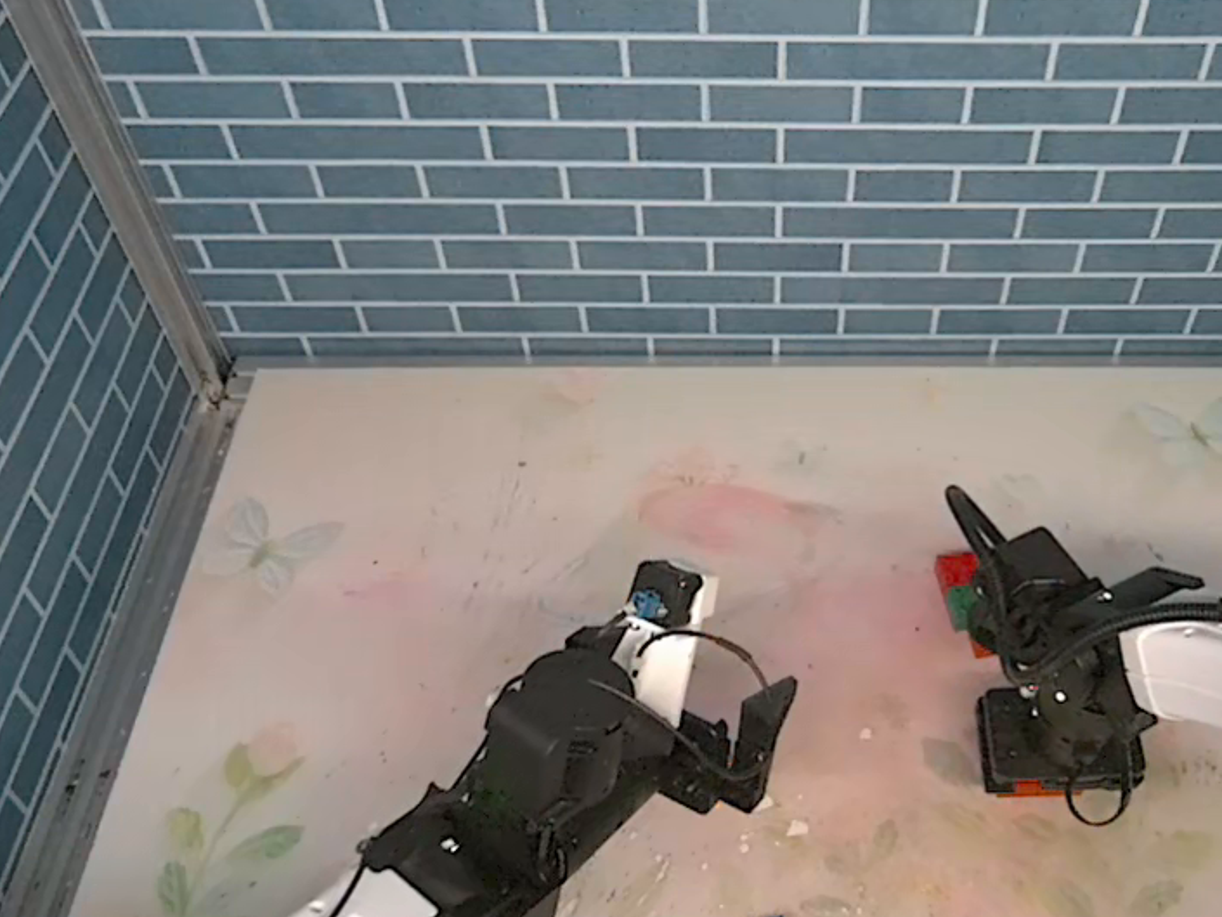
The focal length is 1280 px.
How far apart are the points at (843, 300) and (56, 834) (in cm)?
79.6
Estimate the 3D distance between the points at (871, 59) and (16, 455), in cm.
71.9
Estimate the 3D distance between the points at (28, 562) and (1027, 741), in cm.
75.7
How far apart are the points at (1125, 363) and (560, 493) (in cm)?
57.6
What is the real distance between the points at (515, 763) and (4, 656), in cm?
54.7
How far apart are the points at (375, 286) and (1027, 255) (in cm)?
60.9
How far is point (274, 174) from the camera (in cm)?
110.3
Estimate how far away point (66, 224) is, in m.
1.038
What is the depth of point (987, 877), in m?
0.914
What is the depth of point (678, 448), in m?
1.165
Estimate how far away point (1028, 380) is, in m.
1.238
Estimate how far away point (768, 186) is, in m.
1.112
